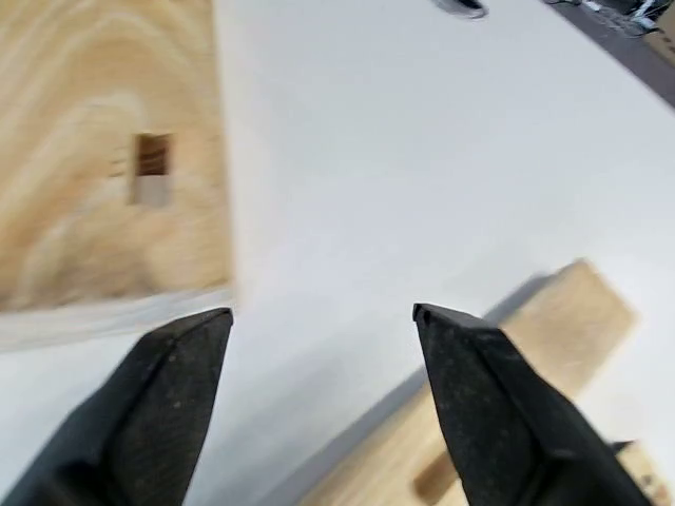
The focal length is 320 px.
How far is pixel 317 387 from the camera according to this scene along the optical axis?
0.14m

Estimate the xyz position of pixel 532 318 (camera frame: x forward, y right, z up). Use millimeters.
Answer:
(156, 97, -20)

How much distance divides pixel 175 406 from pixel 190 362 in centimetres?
1.1

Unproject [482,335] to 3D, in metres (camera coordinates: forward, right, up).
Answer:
(0.070, 0.033, -0.012)

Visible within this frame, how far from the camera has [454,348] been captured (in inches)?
3.00

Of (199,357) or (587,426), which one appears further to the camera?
(199,357)

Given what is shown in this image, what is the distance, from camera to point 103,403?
0.187ft

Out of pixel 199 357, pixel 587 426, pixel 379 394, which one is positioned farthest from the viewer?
pixel 379 394

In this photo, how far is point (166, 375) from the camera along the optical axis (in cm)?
6.6

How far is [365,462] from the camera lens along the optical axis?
115mm

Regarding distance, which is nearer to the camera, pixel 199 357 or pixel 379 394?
pixel 199 357

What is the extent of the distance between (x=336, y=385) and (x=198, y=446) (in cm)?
7.2

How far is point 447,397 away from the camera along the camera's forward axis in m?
0.08

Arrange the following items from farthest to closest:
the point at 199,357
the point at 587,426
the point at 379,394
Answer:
the point at 379,394
the point at 199,357
the point at 587,426

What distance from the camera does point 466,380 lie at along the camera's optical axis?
71 millimetres

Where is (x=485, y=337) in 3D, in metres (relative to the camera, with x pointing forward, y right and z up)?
(0.069, 0.033, -0.013)

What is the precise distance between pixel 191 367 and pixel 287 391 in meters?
0.07

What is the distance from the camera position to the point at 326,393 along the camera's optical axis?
13.9 centimetres

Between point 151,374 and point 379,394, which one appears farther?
point 379,394

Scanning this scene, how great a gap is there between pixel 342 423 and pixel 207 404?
0.227 feet

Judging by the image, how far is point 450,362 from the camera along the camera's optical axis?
0.08 m

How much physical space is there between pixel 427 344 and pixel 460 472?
0.105ft

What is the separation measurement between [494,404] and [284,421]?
9.3 cm
